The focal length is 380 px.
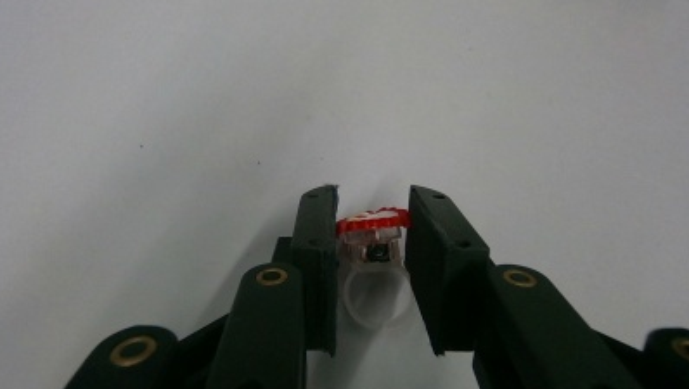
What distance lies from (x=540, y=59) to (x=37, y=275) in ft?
0.649

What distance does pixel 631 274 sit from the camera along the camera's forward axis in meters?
0.130

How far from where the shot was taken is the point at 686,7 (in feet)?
0.576

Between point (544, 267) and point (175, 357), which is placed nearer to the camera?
point (175, 357)

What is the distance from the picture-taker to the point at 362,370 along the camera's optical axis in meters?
0.112

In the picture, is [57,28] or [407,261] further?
[57,28]

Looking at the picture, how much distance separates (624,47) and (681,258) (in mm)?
92

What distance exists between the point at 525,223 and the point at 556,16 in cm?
10.0

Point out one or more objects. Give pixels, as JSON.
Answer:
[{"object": "small toy ring", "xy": [371, 246]}]

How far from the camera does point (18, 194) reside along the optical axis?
11.8cm

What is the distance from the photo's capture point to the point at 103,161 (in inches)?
4.88

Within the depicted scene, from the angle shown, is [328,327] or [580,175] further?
[580,175]

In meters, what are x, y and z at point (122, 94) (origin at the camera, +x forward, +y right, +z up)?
(0.133, -0.080, 0.036)

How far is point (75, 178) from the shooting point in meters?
0.121

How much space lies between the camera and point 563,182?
139mm

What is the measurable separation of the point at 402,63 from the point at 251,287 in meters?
0.115

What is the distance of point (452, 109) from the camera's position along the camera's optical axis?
0.474 feet

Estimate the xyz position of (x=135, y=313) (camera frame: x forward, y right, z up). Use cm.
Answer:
(11.0, -6.2, -3.6)
